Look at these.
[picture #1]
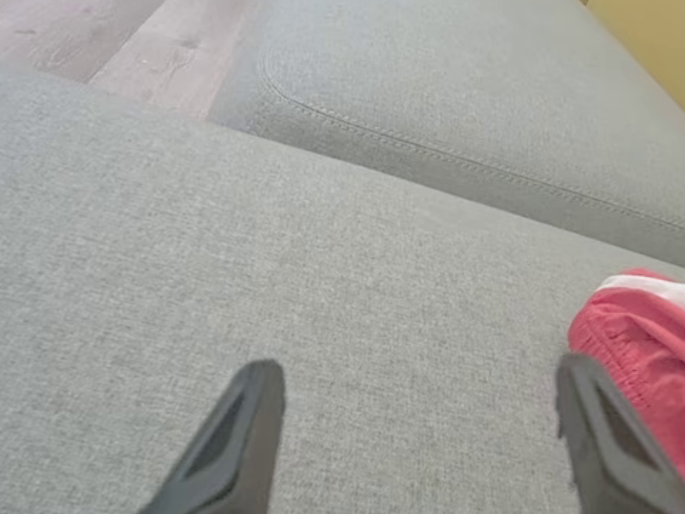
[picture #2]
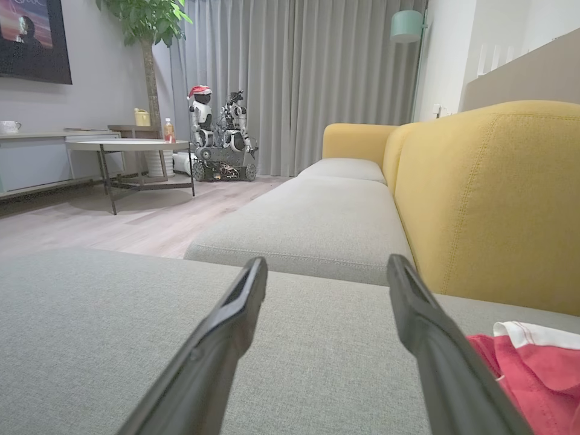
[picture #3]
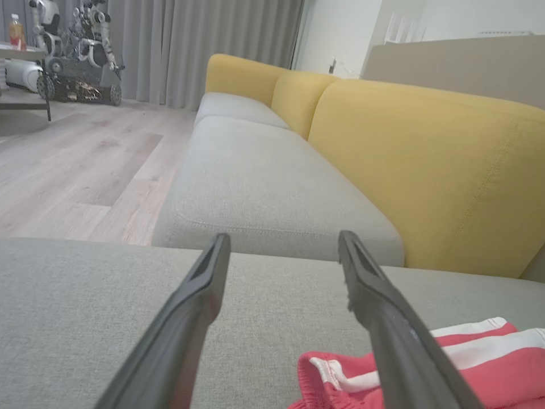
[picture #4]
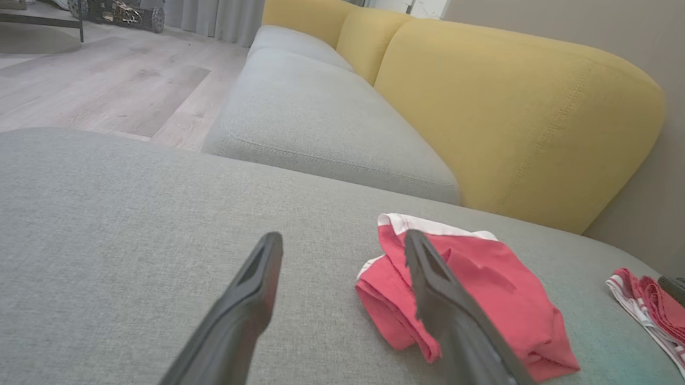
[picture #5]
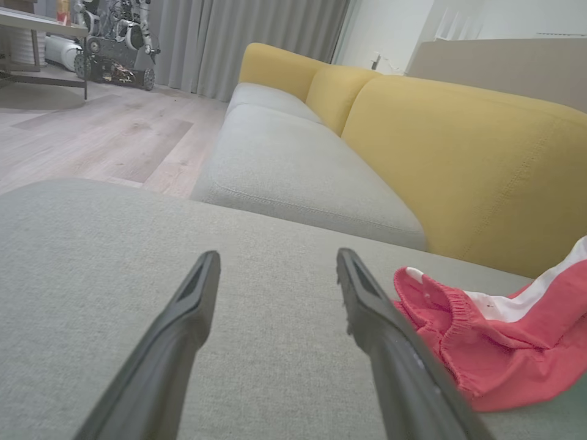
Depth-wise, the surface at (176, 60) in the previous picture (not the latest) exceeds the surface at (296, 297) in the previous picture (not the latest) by 1915 millimeters.
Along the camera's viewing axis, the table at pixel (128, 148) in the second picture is 2143 millimeters out.
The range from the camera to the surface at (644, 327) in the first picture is 246 millimeters.
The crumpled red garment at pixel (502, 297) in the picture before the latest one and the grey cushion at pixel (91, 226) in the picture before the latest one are 326 millimeters apart.
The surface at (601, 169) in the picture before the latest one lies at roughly 652 millimeters from the camera.
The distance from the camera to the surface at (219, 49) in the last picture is 3279 millimeters.
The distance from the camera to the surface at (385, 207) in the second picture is 1040 millimeters.
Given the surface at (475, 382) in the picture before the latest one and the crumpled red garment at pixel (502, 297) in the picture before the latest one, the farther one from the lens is the crumpled red garment at pixel (502, 297) in the picture before the latest one.
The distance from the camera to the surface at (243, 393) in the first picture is 97 millimeters.
